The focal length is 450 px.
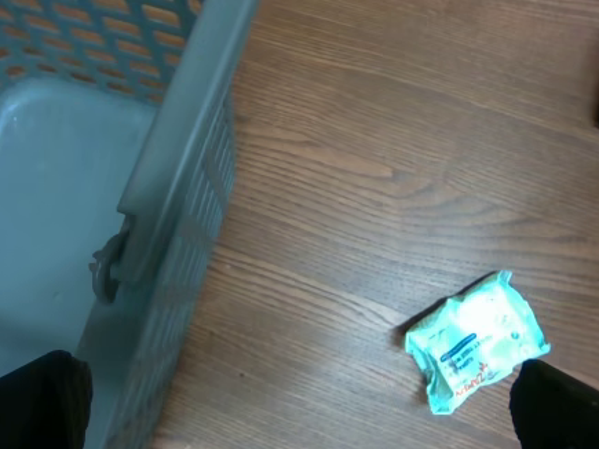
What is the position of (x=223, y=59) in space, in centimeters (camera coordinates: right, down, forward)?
(-2.7, -6.0, 16.1)

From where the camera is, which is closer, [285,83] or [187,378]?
[187,378]

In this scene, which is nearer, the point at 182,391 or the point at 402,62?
the point at 182,391

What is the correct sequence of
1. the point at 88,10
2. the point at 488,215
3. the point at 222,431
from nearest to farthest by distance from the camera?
the point at 88,10, the point at 222,431, the point at 488,215

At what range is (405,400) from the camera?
0.383m

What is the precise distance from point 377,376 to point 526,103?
11.49 inches

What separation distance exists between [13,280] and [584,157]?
525mm

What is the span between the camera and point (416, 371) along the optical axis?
15.21 inches

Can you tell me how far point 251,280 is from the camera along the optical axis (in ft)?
1.308

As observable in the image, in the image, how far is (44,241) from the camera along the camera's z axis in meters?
0.382

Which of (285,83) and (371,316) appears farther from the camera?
(285,83)

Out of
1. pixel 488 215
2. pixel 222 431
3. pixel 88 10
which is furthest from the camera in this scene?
pixel 488 215

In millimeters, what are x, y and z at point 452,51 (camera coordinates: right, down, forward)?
(150, -169, 437)

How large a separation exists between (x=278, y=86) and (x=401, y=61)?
12.2 cm

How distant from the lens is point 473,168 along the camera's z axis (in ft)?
1.366

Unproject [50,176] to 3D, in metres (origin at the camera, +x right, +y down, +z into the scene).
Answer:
(-0.220, -0.042, 0.390)

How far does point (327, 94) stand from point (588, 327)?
0.316 meters

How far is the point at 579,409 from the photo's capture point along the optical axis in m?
0.074

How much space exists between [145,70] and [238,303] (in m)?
0.206

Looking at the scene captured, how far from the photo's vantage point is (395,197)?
41.2 cm

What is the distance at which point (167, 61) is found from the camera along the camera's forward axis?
12.34 inches

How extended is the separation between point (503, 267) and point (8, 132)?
0.459 meters

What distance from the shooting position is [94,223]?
38.5cm
